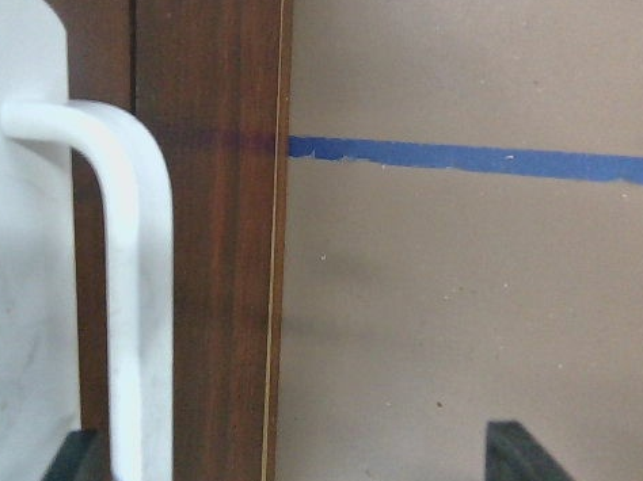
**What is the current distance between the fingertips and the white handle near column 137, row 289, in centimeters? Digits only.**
6.9

